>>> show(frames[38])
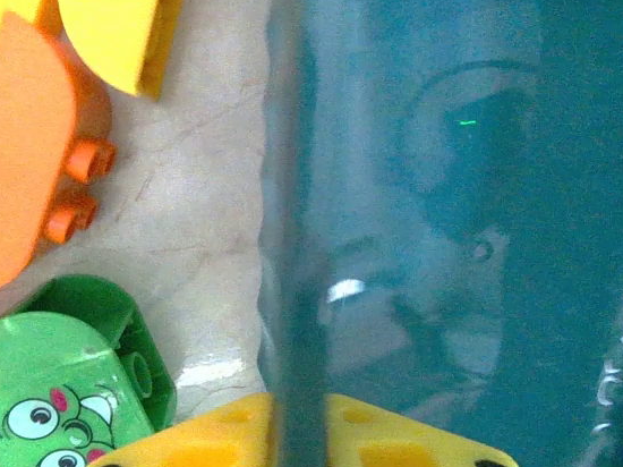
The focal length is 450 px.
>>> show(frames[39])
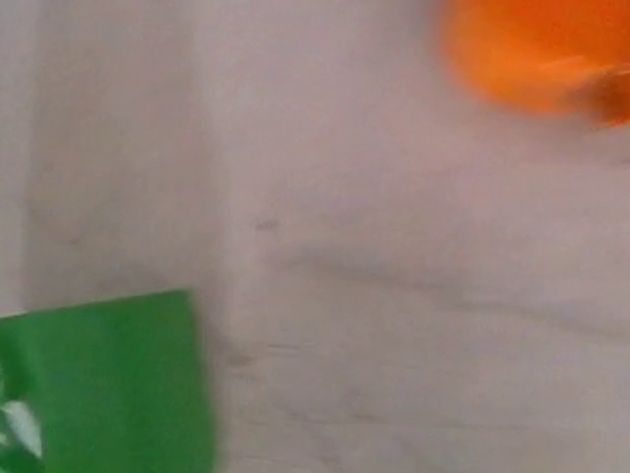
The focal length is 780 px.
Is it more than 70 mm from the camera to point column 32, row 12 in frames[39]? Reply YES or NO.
YES
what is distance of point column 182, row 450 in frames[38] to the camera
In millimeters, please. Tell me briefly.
68 mm or so.
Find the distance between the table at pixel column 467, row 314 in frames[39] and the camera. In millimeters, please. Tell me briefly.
I'd say 127 mm.
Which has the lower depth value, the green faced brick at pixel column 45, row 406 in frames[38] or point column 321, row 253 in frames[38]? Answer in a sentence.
The green faced brick at pixel column 45, row 406 in frames[38] is in front.
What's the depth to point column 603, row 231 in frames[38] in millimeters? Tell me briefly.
153 mm.
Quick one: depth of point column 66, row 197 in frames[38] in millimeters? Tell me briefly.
104 mm or so.
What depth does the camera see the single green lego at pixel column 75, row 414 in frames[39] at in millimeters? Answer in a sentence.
The camera is 105 mm from the single green lego at pixel column 75, row 414 in frames[39].
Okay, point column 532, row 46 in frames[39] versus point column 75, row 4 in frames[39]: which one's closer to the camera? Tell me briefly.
Point column 532, row 46 in frames[39] is nearer the lens.
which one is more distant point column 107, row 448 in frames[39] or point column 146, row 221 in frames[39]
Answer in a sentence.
Point column 146, row 221 in frames[39] is the more distant one.
